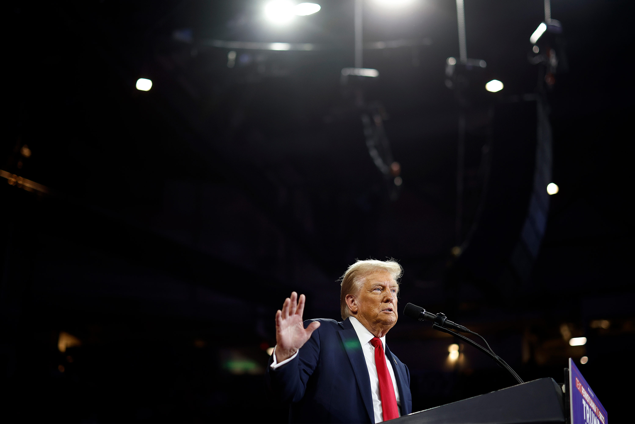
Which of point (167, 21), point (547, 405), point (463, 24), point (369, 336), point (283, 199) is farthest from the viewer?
point (283, 199)

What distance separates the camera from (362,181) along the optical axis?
704 cm

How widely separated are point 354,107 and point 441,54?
4.62ft

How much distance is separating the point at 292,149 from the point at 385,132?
1201 mm

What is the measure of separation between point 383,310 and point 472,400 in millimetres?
614

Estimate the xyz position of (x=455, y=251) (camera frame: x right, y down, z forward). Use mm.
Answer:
(1565, 453, 5922)

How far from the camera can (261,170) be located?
6.99 meters

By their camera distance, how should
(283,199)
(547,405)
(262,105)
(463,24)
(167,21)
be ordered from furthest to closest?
(283,199) > (262,105) > (463,24) > (167,21) > (547,405)

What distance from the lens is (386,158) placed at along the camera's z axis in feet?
22.0

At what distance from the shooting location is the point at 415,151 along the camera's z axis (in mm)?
7375

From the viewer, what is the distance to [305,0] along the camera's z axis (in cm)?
389

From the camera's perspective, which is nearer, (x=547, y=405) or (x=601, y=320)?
(x=547, y=405)

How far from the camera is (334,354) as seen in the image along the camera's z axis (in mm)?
1742

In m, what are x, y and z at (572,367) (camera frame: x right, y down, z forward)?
(0.59, 0.36, 1.21)

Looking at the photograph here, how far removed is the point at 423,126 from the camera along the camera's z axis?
6234 mm

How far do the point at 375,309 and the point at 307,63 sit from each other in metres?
3.48

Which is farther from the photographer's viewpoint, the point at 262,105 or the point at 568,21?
the point at 262,105

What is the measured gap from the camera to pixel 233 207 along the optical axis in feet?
28.9

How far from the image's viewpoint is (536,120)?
4418 mm

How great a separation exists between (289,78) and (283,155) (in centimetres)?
112

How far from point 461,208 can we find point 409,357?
2815mm

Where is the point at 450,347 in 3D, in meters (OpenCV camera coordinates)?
(2.30, 2.35, 9.04)

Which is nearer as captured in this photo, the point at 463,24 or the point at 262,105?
the point at 463,24
